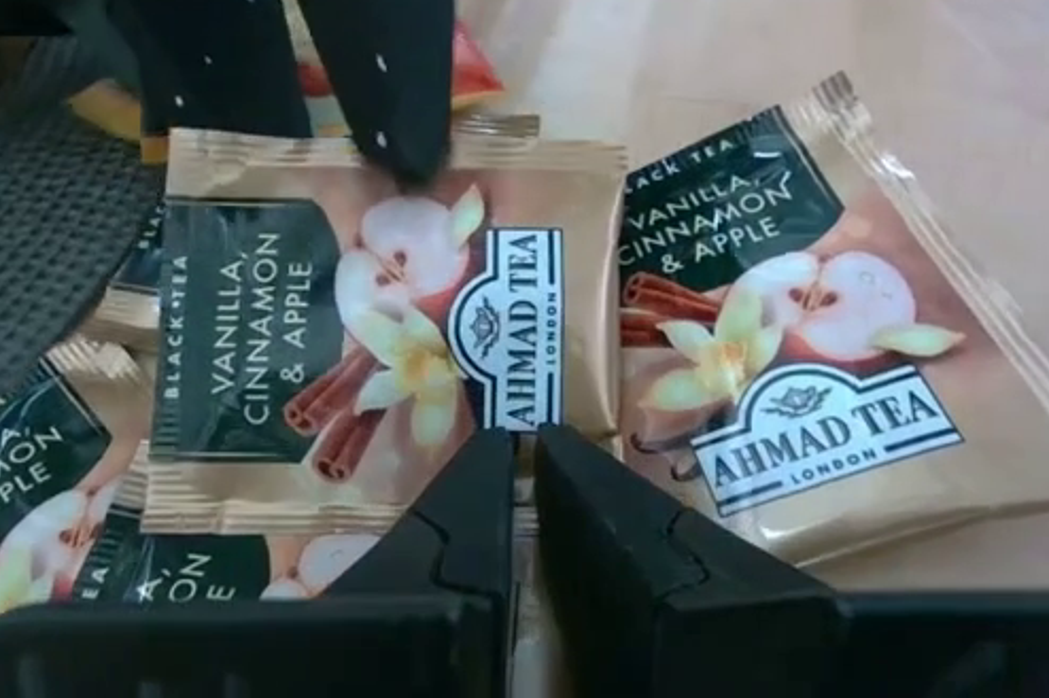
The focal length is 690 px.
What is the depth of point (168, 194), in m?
0.112
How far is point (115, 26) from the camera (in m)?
0.117
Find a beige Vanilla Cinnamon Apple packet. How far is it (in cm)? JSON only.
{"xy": [391, 317], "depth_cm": 10.6}
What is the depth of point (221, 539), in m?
0.098
